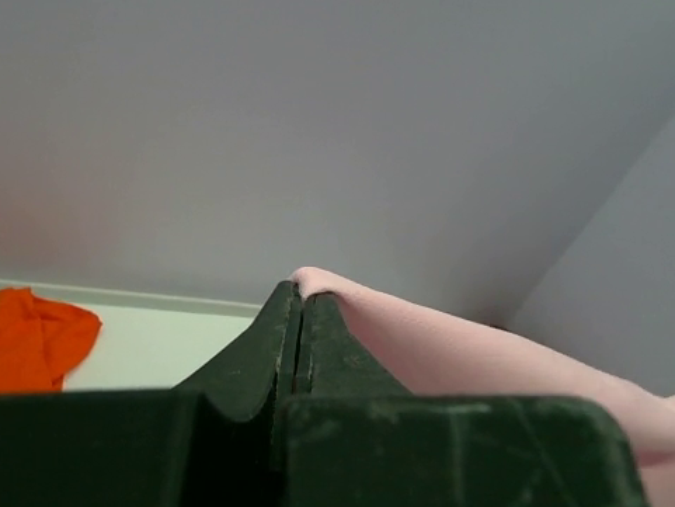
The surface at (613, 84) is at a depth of 83.9 cm.
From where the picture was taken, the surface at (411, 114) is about 78.4 cm away.
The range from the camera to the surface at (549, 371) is 17.9 cm.
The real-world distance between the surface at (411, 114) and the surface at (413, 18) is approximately 14.2 cm.
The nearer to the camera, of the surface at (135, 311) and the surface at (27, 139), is the surface at (27, 139).
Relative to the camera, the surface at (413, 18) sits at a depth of 68.0 cm.
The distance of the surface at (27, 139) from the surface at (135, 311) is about 29.9 cm.
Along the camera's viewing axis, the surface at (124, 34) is 60.6 cm out.
